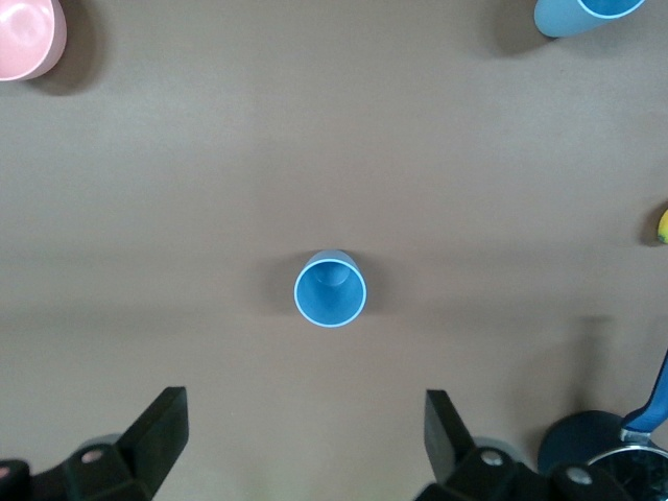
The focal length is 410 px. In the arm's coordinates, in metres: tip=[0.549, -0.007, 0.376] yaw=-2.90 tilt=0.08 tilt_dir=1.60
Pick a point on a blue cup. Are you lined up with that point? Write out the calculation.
Blue cup: pixel (330, 287)
Spot straight below the gripper: (330, 242)
Offset right in the picture ≈ 0.000 m
Offset up in the picture ≈ -0.060 m
Picture right, in the arm's axes = (cos(yaw), sin(yaw)) = (cos(-2.90), sin(-2.90)) = (-0.971, -0.239)
Picture up, in the arm's axes = (-sin(yaw), cos(yaw)) = (0.239, -0.971)
Move = offset right · picture right + offset up · picture up = 0.000 · (-0.971, -0.239) + (-0.060) · (0.239, -0.971) = (-0.014, 0.058) m
New position = tip + move = (0.549, -0.007) + (-0.014, 0.058) = (0.535, 0.051) m
Distance to move = √((-0.014)² + 0.058²) = 0.060 m
Lined up (within 0.02 m)? 0.060 ≥ 0.02, so no
